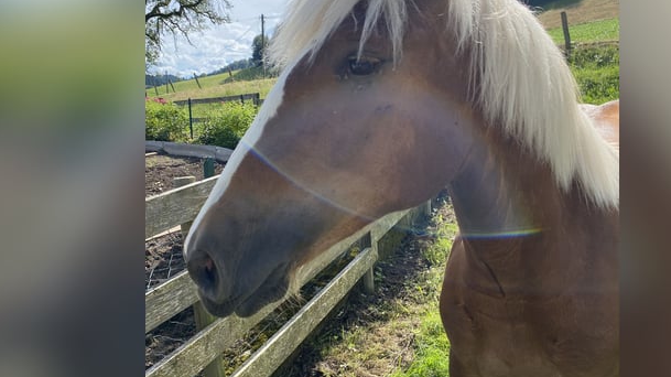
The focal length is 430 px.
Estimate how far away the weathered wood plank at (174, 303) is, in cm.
211.9
